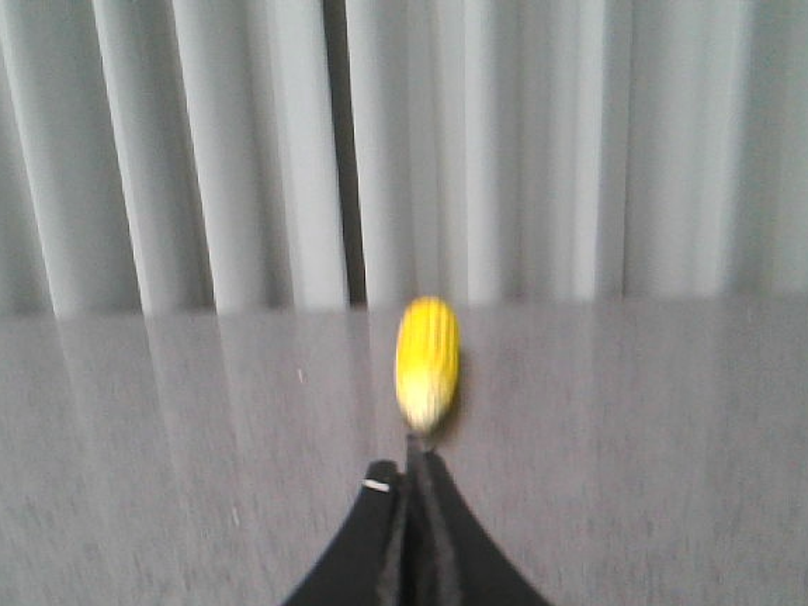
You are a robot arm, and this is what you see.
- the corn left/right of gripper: Right.
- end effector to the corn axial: 351mm.
